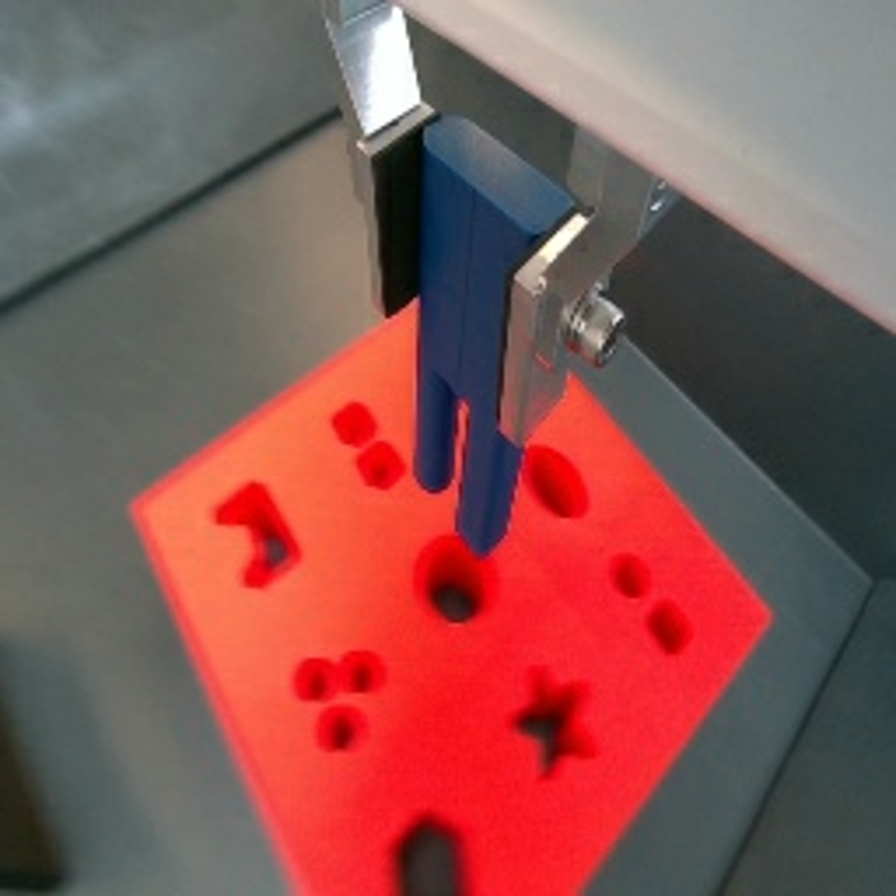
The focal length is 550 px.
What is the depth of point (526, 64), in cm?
8.1
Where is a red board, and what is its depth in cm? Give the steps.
Position in the image: (372, 680)
Endpoints: (245, 773), (659, 480)
Span in pixels = √((659 - 245)² + (773 - 480)²) = 507 px
Physical span ≈ 23.2 cm
Distance = focal length · physical span / span in pixels = 550 · 23.2 / 507 = 25.2 cm
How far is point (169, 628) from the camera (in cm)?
30.1
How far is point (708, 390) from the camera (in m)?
0.374
